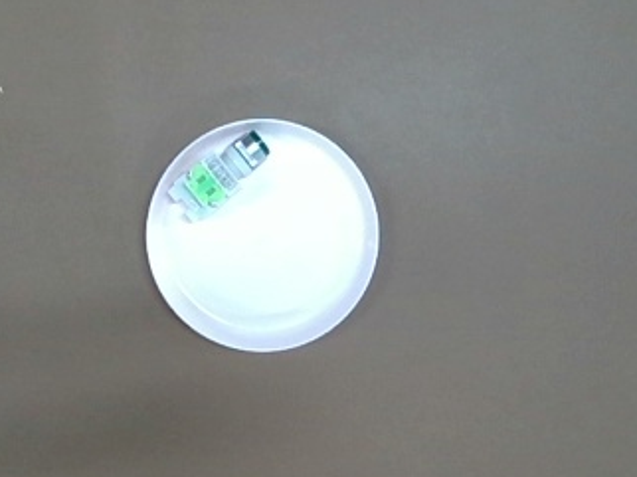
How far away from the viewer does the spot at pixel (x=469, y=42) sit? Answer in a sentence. As far as I can tell, the spot at pixel (x=469, y=42) is 0.630 m from the camera.
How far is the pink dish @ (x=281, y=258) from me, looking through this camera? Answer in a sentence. Seen from the camera, the pink dish @ (x=281, y=258) lies at a depth of 0.625 m.
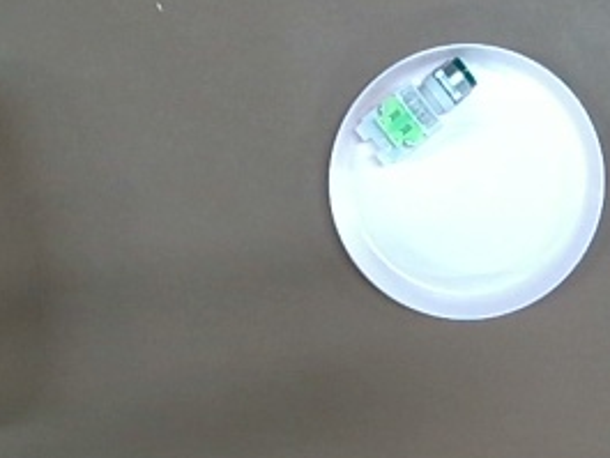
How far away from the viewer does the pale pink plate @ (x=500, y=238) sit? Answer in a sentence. As far as I can tell, the pale pink plate @ (x=500, y=238) is 0.603 m from the camera.
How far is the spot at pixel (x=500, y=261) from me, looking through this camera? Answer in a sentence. Seen from the camera, the spot at pixel (x=500, y=261) lies at a depth of 0.604 m.
